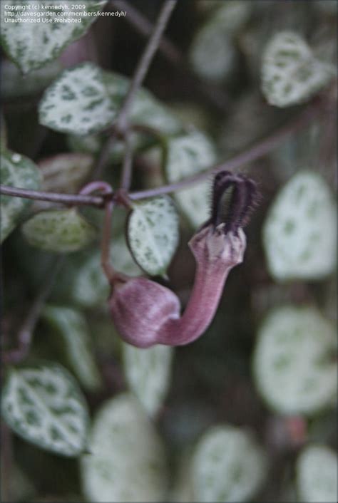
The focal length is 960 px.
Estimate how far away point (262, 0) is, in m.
0.116
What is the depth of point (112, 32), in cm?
11.9
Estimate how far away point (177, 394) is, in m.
0.131
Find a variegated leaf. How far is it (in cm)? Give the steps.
Pixel: (187, 166)
Opposite edges: (187, 133), (195, 226)
Span in the image = √((195 - 187)² + (226 - 133)²) = 93 px
Actual span ≈ 1.0 cm
Distance = focal length × actual span / span in the image = 960 × 1.0 / 93 = 10.3 cm
